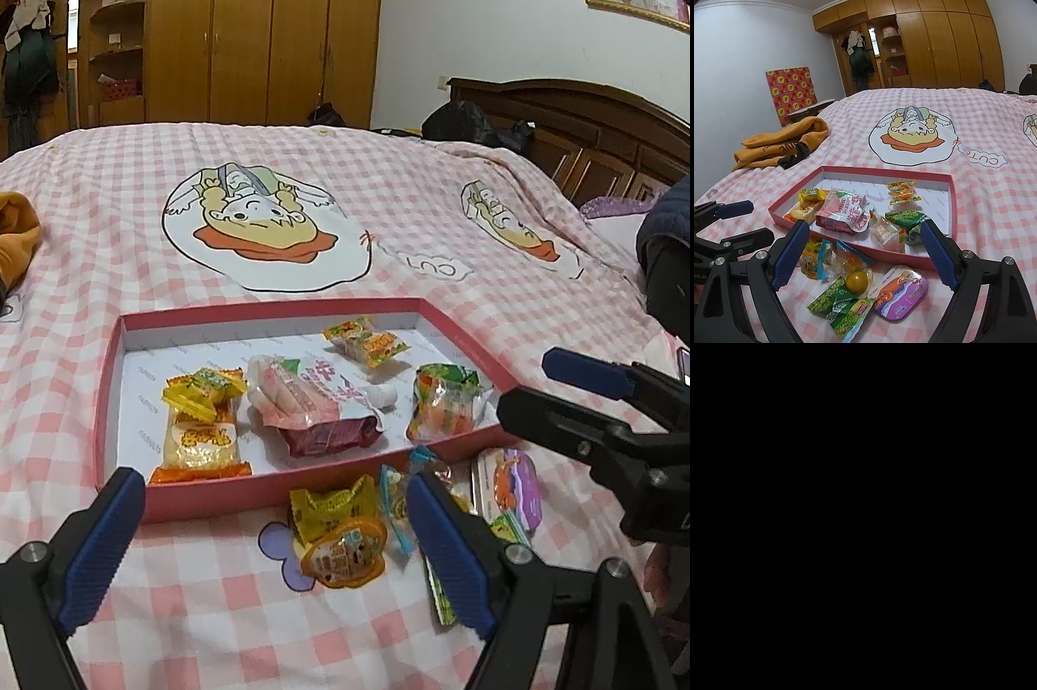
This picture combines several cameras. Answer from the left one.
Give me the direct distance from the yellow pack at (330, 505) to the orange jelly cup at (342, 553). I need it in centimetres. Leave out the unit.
2.5
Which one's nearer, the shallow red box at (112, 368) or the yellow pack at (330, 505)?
yellow pack
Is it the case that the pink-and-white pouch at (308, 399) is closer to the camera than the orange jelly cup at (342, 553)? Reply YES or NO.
NO
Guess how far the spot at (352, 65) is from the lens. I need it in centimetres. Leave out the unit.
231.7
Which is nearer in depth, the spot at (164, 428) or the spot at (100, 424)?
spot at (100, 424)
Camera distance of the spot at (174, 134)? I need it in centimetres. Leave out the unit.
60.6
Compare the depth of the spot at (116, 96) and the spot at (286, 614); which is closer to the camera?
spot at (286, 614)
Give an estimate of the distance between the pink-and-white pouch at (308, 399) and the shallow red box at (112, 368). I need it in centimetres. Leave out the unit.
13.9
